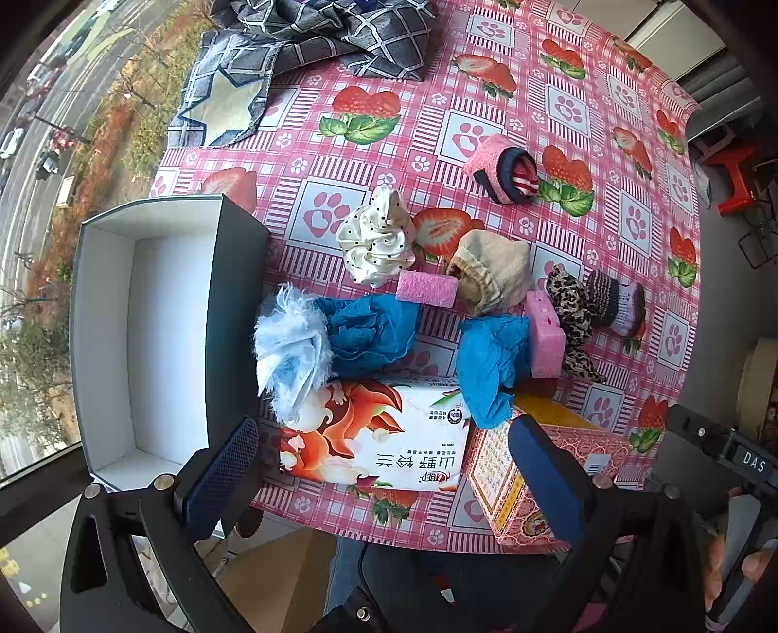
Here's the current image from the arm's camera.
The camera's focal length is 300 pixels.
**Question:** What's your best estimate of how long the pink sponge seen at (428, 288) is? Roughly is fine.
**Answer:** The longest visible dimension of the pink sponge seen at (428, 288) is 4 cm.

**Question:** I'm wondering how far the blue cloth seen at (492, 357) is from the pink sponge seen at (428, 288). Roughly is fine.
**Answer:** As the crow flies, the pink sponge seen at (428, 288) to the blue cloth seen at (492, 357) is 7 cm.

**Question:** Of the two, the blue cloth seen at (492, 357) and the box seen at (517, 522), which one is farther back?
**Answer:** Of the pair the blue cloth seen at (492, 357) and the box seen at (517, 522), the one farther out is the blue cloth.

**Question:** How wide is the pink sponge seen at (428, 288), for grasping purposes? Roughly is fine.
**Answer:** Edge to edge, the pink sponge seen at (428, 288) spans 2 cm.

